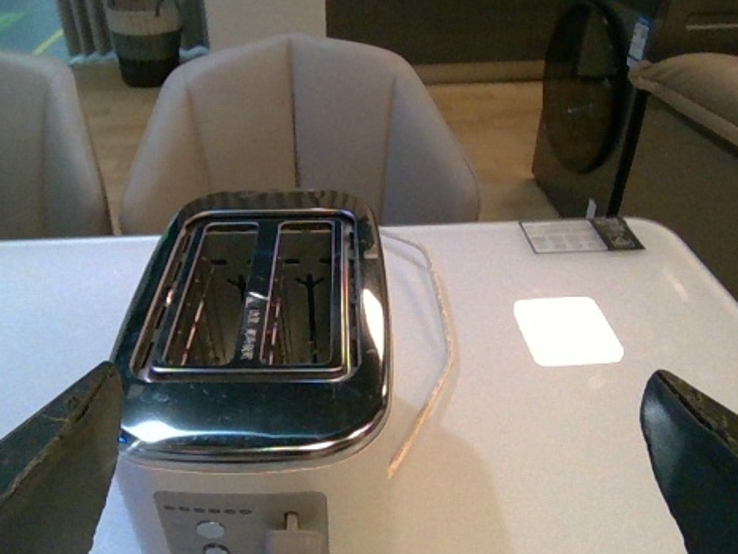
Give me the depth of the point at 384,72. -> 35.2 in.
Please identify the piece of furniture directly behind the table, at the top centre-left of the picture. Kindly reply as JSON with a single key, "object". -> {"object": "chair"}
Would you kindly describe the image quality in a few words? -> Slightly grainy and soft, with bright reflections.
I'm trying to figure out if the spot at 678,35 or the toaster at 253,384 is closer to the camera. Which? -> The toaster.
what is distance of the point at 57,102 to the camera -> 34.3 in.
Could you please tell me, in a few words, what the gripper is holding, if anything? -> Nothing; it looks empty.
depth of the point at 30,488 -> 2.8 in.
